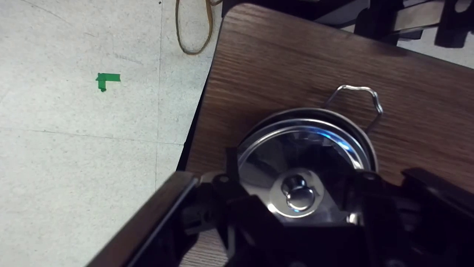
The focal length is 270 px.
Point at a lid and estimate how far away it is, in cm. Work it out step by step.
Location: (298, 149)
Edge pixels: (302, 218), (305, 119)
Size in pixels = sqrt((305 - 302)^2 + (218 - 119)^2) = 99 px
Physical size ≈ 6.0 cm
Depth = focal length * physical size / size in pixels = 270 * 6.0 / 99 = 16.4 cm
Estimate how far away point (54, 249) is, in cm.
106.8
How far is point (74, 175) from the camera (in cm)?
99.3
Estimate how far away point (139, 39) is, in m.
0.876
